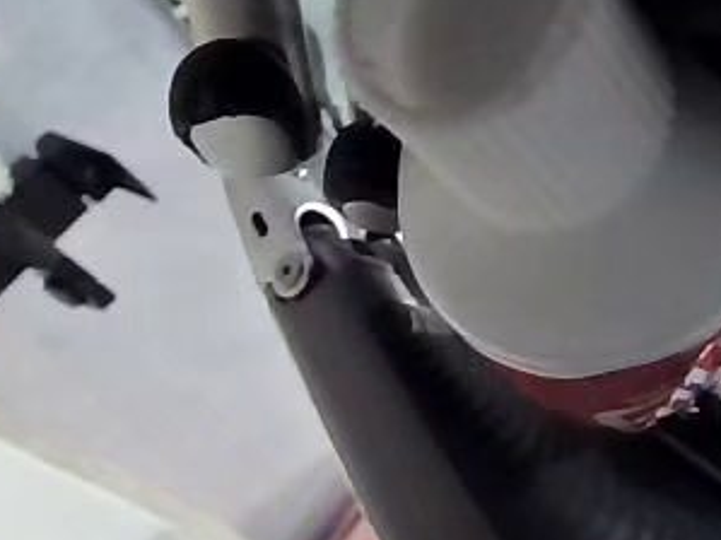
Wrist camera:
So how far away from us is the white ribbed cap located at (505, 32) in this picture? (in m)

Its depth is about 0.058 meters.

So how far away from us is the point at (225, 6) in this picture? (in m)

Its depth is about 0.117 meters.

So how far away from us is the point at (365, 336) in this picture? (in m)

Its depth is about 0.104 meters.

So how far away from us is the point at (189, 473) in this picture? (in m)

Its depth is about 0.681 meters.

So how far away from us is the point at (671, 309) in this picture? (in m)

Its depth is about 0.065 meters.

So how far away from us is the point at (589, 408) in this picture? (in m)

Its depth is about 0.092 meters.

